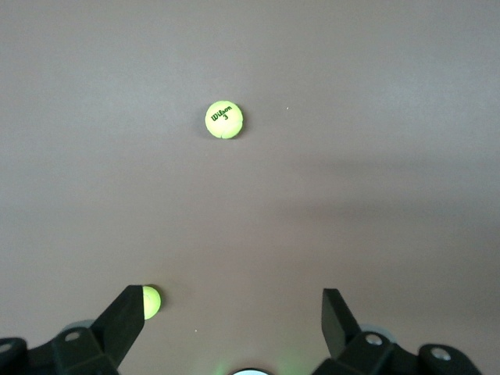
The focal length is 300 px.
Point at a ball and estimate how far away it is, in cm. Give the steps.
Location: (224, 116)
Edge pixels: (205, 119), (242, 119)
Apparent span = 242 - 205 = 37 px
True span ≈ 6.6 cm
Depth = focal length · true span / apparent span = 300 · 6.6 / 37 = 53.5 cm
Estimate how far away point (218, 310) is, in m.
0.675
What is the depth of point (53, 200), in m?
0.628
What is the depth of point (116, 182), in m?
0.619
